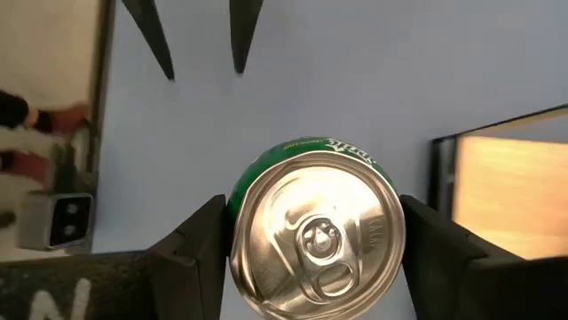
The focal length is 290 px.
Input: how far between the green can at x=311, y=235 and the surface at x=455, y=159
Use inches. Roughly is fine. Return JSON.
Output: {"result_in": 8}
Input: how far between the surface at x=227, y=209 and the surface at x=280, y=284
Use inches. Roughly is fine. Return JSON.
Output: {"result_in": 1}
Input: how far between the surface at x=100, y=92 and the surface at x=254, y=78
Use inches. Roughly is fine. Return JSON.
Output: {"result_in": 6}
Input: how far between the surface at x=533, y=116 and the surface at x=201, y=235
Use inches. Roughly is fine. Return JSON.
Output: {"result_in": 7}
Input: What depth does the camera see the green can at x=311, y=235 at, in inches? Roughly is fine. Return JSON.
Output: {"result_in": 3}
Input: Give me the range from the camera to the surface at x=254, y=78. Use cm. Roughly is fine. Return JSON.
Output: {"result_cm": 28}
